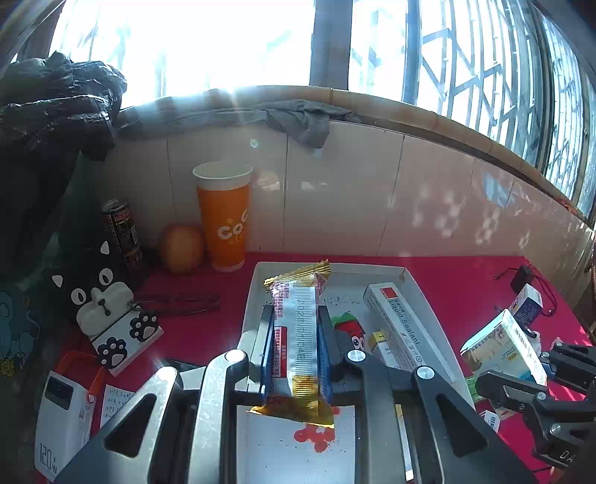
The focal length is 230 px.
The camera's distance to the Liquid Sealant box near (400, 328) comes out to 23.9 centimeters.
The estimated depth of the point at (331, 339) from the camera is 9.1 centimeters.
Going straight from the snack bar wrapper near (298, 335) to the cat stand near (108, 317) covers 29.0 centimeters.
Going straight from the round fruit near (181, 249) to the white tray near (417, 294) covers 37.3 centimeters.
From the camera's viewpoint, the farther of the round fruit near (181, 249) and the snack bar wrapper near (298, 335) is the round fruit.
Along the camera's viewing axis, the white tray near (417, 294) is 31.9 centimeters out.
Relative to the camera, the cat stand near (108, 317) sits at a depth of 22.6 centimeters.
